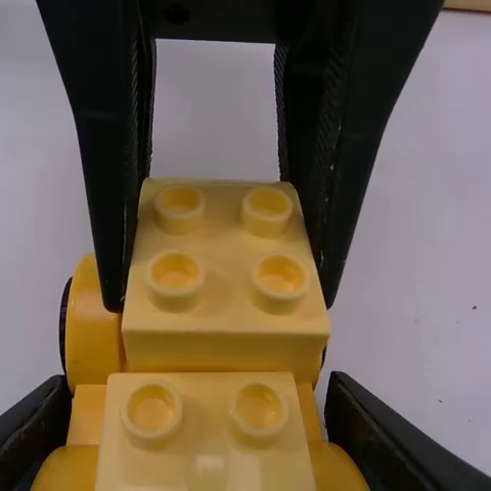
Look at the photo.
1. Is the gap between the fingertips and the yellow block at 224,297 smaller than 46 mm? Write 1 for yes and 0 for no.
1
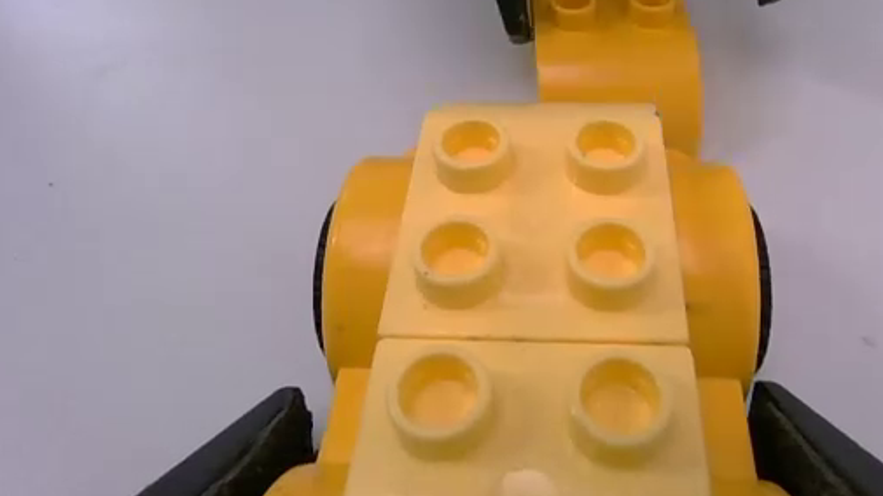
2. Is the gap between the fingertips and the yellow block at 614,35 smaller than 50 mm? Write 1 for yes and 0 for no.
0
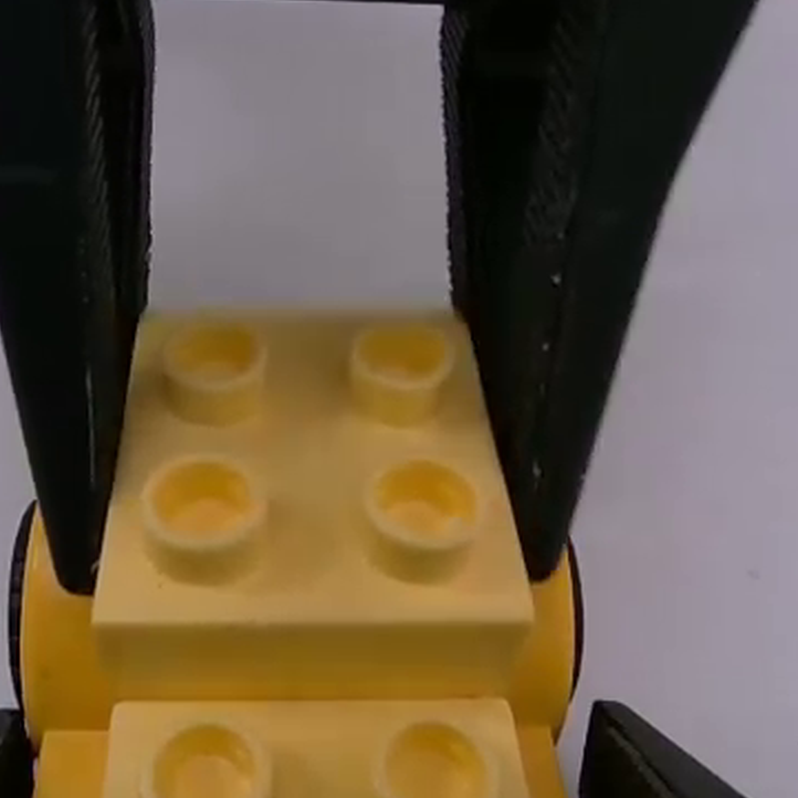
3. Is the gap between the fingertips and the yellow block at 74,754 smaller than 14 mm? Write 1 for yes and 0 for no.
0
